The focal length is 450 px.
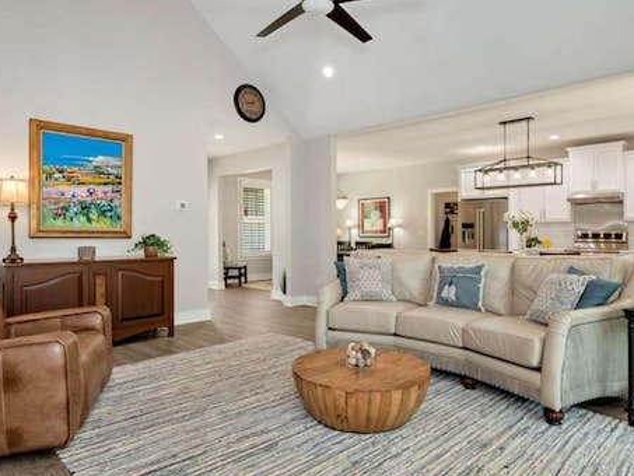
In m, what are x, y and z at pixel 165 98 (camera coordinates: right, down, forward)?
(-1.83, -1.68, 5.41)

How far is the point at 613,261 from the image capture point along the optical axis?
325 centimetres

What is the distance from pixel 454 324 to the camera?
3.39 meters

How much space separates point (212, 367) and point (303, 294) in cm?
326

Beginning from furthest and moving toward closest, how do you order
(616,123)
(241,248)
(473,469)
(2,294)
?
(241,248) → (616,123) → (2,294) → (473,469)

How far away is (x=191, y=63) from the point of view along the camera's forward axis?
18.3 ft

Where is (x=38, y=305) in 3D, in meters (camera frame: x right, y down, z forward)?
(-2.55, 0.62, 4.13)

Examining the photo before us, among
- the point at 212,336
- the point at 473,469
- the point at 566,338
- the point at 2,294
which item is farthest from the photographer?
the point at 212,336

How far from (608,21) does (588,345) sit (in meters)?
2.59

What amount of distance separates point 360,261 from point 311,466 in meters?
2.35

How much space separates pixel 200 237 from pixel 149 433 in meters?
3.41

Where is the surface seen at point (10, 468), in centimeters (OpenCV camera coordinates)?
(-153, 114, 226)

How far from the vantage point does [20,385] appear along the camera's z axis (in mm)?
2255

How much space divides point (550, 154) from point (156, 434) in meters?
8.01

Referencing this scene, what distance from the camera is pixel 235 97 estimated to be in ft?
19.7

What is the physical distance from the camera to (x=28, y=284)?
4072mm

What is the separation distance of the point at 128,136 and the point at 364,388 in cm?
408

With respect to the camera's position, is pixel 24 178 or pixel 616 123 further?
pixel 616 123

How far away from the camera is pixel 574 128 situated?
262 inches

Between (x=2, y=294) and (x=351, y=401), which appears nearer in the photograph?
(x=351, y=401)

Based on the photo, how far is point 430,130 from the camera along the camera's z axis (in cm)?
677

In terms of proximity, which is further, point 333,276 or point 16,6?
point 333,276

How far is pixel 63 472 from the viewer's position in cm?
221
